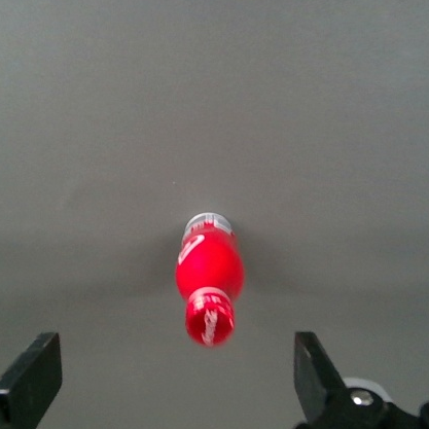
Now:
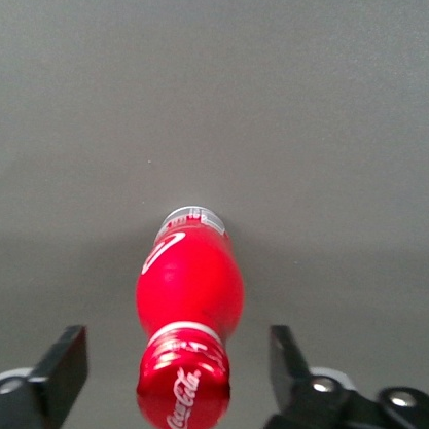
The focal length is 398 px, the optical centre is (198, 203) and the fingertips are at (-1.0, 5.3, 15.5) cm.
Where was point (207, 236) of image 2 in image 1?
[219, 237]
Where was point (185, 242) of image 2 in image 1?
[204, 243]
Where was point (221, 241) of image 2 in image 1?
[231, 238]
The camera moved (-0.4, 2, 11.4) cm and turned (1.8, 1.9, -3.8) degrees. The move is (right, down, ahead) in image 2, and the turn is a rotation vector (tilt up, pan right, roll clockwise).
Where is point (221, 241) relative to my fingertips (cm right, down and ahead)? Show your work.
In image 1: (231, 238)
Lens distortion: small, but there's too little parallax to triangulate reliably
Depth by eye ≈ 23.2 cm
Right of the camera = (x - centre x) · depth / focal length = (221 - 198) · 23.2 / 398 = 1.3 cm
Down from the camera = (y - centre y) · depth / focal length = (241 - 203) · 23.2 / 398 = 2.2 cm
From the fingertips = (right, down, depth) - fingertips = (1.3, 2.2, 23.2) - (-1.0, 5.3, 15.5) = (2.3, -3.1, 7.7) cm
Between the fingers? no
